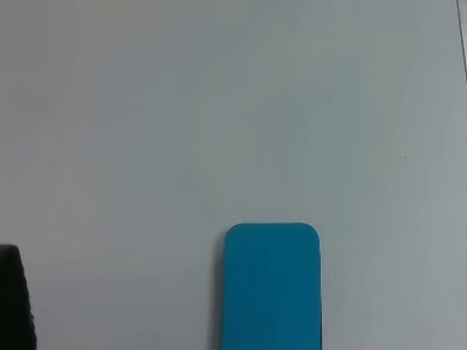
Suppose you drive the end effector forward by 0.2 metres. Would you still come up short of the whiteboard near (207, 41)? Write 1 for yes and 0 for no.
1
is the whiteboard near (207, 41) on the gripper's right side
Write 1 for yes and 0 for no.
0
